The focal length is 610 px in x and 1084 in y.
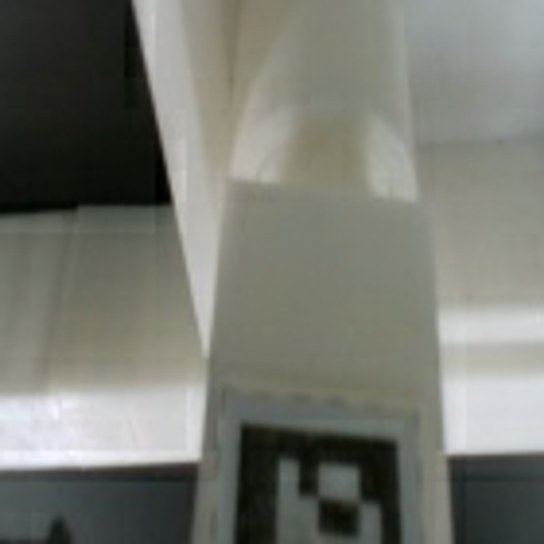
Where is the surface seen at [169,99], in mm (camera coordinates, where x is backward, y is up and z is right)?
(-96, 15, -16)

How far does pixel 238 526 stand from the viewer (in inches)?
2.49

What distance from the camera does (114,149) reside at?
143mm

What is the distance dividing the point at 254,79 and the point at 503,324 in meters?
0.059

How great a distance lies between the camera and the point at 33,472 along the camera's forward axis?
224 mm

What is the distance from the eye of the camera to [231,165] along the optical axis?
10.8 centimetres

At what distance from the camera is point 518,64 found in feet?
0.417

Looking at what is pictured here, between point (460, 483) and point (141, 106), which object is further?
point (460, 483)

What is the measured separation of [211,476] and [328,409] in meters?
0.020

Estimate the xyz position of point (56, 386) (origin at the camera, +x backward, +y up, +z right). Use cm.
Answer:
(-13.8, -1.4, -4.8)

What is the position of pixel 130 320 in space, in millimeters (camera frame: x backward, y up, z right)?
(-141, -6, -32)

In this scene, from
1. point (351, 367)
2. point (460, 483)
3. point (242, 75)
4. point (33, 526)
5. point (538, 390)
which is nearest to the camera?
point (351, 367)

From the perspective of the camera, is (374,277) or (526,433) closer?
(374,277)

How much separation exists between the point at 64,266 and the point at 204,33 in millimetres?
61

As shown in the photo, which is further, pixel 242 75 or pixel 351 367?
pixel 242 75

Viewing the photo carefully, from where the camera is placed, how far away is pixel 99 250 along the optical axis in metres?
0.148

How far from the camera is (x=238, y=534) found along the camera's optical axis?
0.063 meters

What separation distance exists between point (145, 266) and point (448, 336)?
0.070 meters

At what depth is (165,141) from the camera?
101mm

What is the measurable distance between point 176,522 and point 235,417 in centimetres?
17.5

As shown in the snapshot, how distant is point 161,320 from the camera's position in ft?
0.461

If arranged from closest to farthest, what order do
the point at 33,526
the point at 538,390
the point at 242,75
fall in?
the point at 242,75 < the point at 538,390 < the point at 33,526
